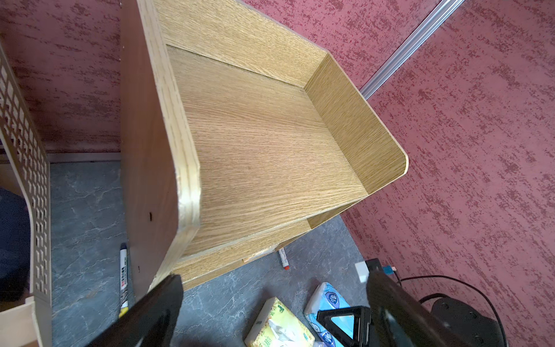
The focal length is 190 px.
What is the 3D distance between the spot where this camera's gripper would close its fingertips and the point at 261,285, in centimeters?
44.0

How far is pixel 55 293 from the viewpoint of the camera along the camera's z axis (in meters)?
0.30

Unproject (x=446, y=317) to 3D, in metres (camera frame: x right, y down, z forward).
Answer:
(0.226, 0.179, 0.256)

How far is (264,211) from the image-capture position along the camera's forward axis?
0.644 ft

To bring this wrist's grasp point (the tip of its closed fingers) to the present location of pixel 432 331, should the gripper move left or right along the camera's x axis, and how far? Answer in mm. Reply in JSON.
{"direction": "right", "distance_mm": 48}

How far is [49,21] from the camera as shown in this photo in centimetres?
25.9

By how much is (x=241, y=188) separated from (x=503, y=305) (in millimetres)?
786

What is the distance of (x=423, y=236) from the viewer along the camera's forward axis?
0.64 m

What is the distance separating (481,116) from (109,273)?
0.93 metres

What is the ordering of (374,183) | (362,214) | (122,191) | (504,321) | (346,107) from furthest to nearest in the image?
(362,214), (504,321), (122,191), (346,107), (374,183)

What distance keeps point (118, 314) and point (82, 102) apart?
360 mm

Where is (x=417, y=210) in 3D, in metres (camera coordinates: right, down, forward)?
(0.475, 0.120, 0.649)

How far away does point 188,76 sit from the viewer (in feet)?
0.79

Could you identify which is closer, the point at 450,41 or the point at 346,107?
the point at 346,107

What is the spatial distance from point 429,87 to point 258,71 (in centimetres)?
58.0

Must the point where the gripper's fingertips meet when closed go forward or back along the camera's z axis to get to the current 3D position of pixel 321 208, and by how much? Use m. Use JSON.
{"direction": "forward", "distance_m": 0.151}

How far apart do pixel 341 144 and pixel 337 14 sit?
29.0 centimetres

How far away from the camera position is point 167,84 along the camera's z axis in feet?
0.35

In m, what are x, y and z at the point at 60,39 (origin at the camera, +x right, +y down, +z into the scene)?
(-0.309, -0.179, 0.278)

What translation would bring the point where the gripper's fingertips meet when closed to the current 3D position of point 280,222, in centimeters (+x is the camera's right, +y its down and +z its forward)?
(0.5, -0.2, 10.5)

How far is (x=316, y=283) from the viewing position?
567 mm

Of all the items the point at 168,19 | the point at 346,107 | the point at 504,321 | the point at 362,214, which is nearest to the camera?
the point at 168,19

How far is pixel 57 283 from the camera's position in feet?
1.02

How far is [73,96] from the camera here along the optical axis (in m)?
0.34

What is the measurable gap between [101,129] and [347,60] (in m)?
0.65

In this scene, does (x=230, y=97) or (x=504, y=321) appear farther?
(x=504, y=321)

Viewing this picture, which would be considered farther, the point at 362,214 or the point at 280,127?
the point at 362,214
